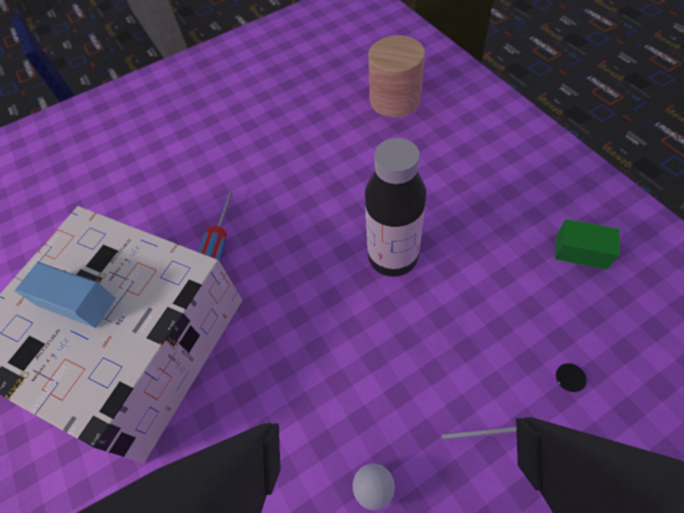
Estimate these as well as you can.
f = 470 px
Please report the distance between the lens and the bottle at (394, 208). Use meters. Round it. 0.34 meters.
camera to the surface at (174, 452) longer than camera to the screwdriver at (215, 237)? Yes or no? No.
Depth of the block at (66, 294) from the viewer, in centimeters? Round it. 32 centimeters.
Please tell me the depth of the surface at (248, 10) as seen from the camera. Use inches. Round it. 91 inches.
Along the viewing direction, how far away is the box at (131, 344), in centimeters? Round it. 32 centimeters.
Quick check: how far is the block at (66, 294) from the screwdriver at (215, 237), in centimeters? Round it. 14 centimeters.
